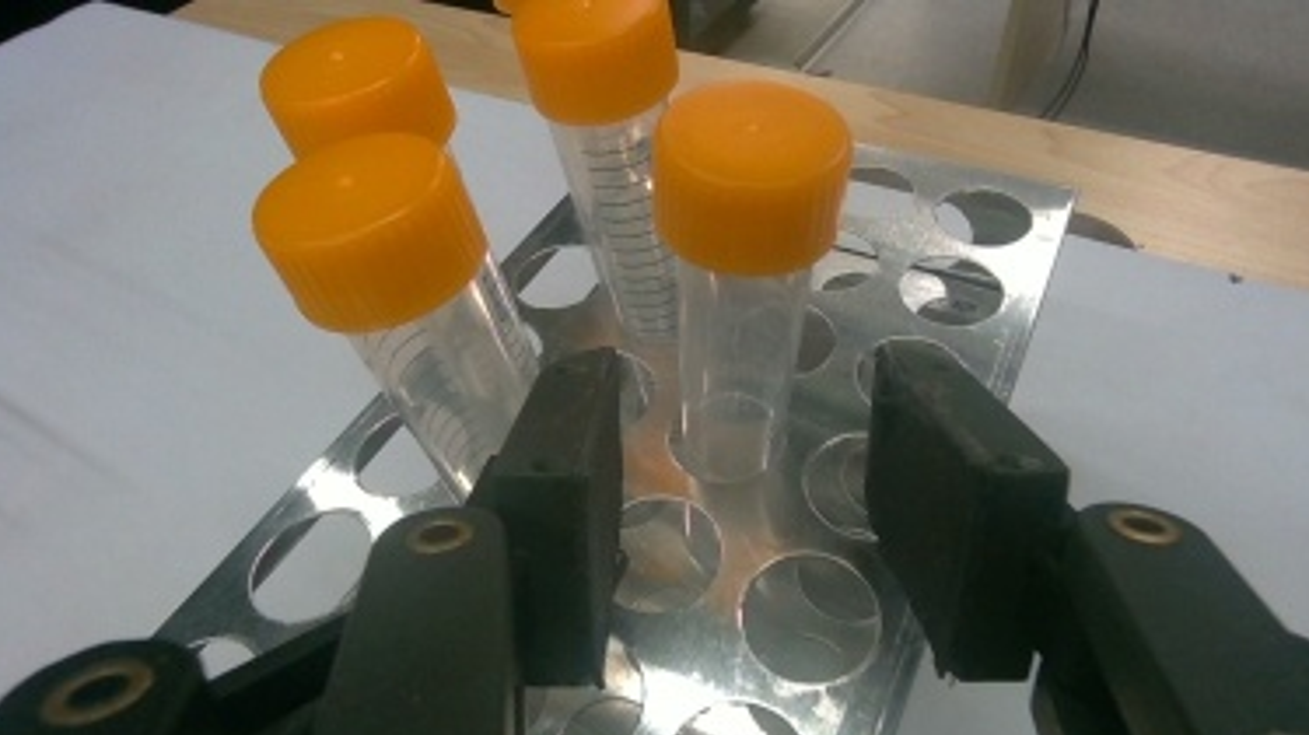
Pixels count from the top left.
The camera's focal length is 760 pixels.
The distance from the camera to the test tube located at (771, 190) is 6 cm.
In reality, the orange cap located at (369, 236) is 2 cm wide.
